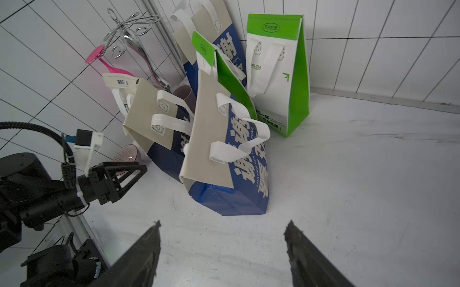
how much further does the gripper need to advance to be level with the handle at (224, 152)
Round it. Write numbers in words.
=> Fourteen centimetres.
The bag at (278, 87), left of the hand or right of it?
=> Right.
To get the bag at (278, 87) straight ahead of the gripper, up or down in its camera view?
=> Up.
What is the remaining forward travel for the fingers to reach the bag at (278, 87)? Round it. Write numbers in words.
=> Thirty centimetres.
